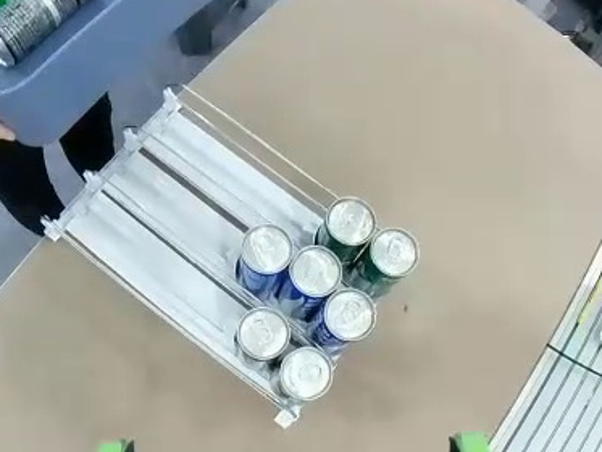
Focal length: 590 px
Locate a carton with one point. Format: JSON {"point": null}
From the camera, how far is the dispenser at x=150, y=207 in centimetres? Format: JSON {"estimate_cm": 70.3}
